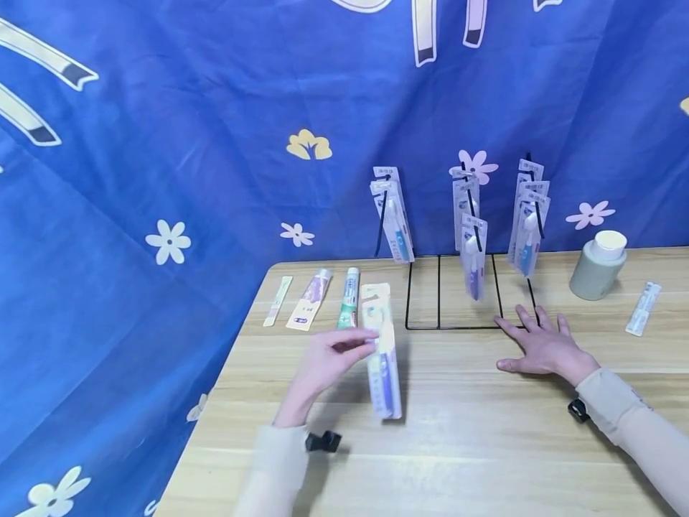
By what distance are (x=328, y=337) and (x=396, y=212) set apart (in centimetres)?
24.6

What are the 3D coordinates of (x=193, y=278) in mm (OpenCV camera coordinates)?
(-262, 39, 664)

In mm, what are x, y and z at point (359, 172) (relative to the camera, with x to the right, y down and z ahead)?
(26, -165, 591)

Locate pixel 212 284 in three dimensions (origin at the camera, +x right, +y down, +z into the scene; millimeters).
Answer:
(-245, 55, 706)

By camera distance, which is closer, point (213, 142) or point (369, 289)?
point (369, 289)

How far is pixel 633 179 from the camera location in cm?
51.6

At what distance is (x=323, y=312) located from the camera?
73.8 centimetres

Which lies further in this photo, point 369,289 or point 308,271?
point 308,271

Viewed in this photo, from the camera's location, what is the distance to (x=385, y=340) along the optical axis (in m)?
0.504

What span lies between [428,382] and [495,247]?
1.166 feet

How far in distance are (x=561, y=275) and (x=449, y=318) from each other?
0.265 m

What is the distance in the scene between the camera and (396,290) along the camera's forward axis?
2.399ft

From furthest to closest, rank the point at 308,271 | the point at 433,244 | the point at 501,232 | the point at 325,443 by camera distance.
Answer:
the point at 308,271 → the point at 433,244 → the point at 501,232 → the point at 325,443

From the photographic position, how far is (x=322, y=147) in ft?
1.859

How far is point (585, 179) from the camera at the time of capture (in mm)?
536

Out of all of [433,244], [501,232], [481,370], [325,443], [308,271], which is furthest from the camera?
[308,271]

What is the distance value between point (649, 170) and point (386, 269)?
553mm

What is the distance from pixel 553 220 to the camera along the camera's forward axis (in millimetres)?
629

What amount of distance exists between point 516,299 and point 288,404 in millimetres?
461

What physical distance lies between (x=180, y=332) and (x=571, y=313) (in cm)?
71.2

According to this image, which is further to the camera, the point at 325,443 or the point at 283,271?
the point at 283,271

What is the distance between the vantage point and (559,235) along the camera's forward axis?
0.655 metres

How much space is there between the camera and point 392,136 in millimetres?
535
